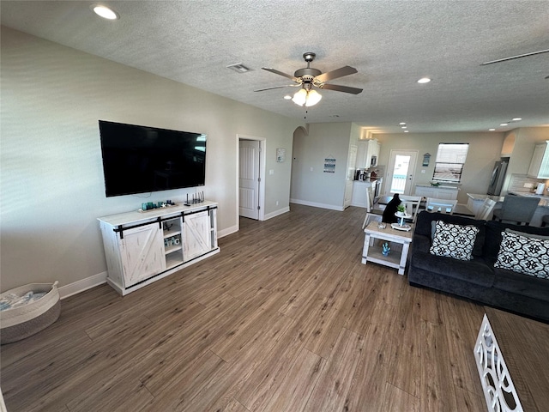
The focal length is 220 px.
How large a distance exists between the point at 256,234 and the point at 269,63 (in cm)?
315

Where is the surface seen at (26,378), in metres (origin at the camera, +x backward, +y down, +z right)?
(-1.63, 1.29, -1.86)

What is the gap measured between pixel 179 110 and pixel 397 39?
2.85 meters

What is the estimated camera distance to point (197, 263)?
11.0 feet

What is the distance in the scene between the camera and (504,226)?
279cm

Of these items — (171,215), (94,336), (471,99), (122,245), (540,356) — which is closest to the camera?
(540,356)

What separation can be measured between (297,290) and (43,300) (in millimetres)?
2578

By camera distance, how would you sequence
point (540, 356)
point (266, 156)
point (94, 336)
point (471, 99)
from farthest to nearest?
point (266, 156) > point (471, 99) > point (94, 336) > point (540, 356)

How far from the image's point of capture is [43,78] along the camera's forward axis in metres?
2.12

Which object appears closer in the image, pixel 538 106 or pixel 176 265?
pixel 176 265

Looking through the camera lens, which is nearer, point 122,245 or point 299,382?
point 299,382

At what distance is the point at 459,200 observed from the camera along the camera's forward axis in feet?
26.5

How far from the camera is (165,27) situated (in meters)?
1.83

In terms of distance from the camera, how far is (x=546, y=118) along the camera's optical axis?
4645mm

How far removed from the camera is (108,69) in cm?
252

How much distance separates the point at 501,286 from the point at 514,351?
4.33 ft

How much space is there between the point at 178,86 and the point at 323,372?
3.87m

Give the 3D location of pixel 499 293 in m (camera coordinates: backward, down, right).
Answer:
(-2.48, 0.99, 2.56)

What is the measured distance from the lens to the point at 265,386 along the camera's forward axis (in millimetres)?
1641

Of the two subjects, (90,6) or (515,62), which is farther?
(515,62)

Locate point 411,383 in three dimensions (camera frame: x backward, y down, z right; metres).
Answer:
(-1.69, 1.37, 1.06)

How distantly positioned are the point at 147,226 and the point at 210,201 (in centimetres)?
128

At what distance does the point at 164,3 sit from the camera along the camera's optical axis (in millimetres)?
1534
